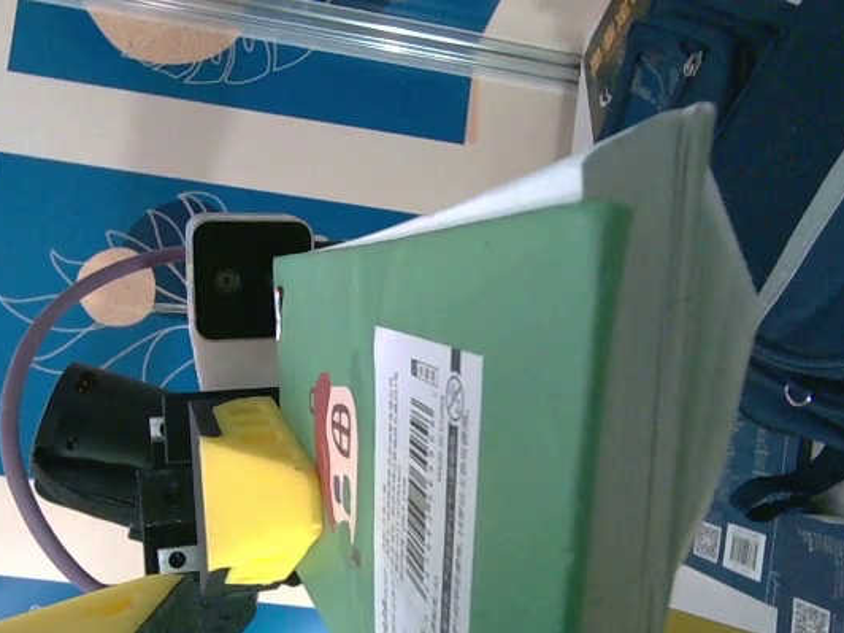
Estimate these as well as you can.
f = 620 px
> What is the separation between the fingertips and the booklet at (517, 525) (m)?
0.045 m.
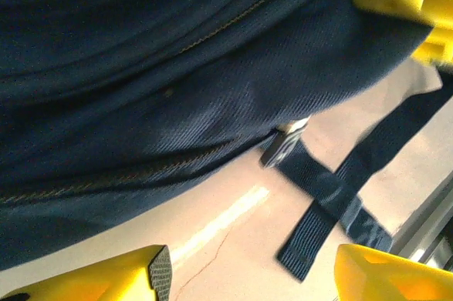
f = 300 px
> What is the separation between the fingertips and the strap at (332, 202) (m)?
0.116 m.
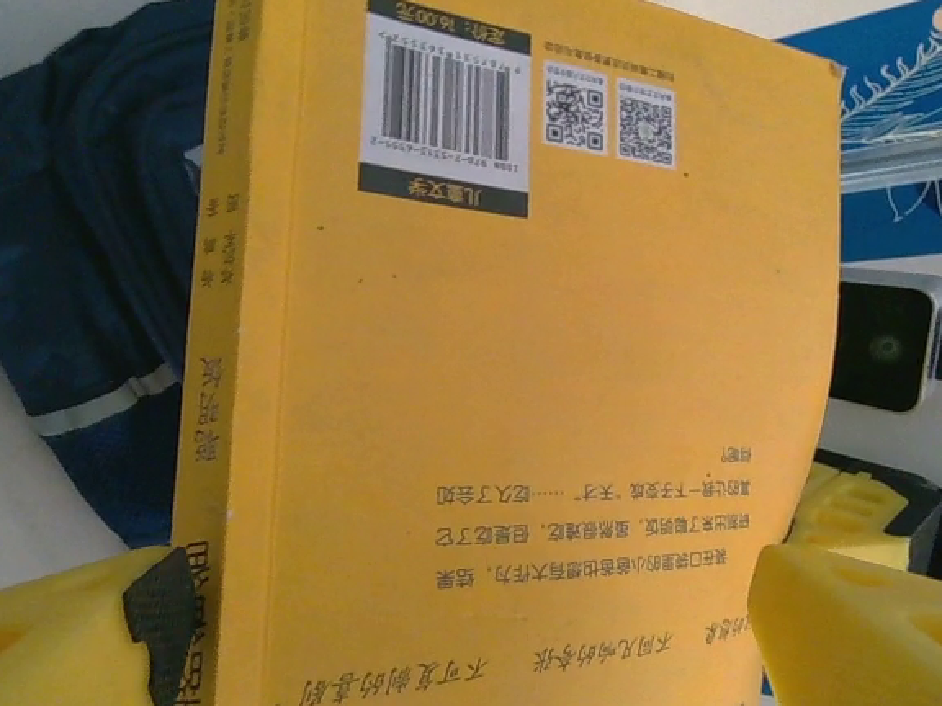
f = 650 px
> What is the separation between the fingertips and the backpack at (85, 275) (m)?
0.237 m.
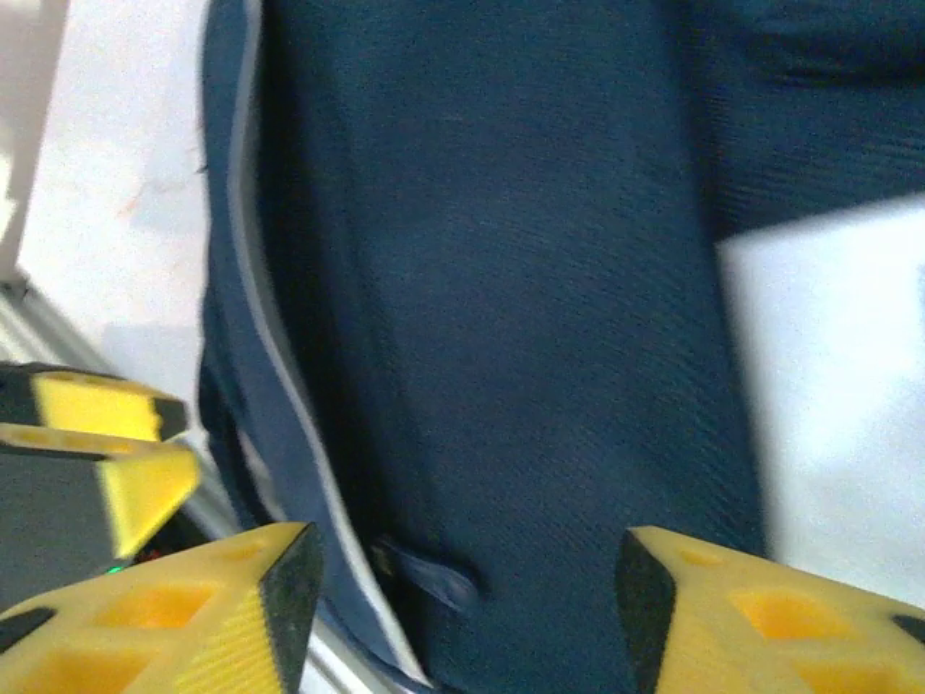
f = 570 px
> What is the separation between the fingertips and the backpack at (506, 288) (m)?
0.068 m.
